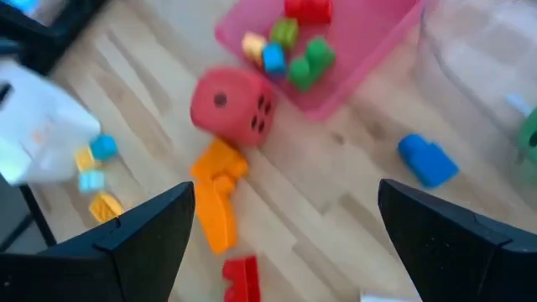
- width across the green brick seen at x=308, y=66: 35 millimetres
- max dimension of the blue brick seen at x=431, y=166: 59 millimetres
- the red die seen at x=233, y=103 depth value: 313 millimetres
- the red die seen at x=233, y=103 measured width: 105 millimetres
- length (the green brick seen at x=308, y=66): 63 millimetres
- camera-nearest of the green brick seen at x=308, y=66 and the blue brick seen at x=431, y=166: The blue brick
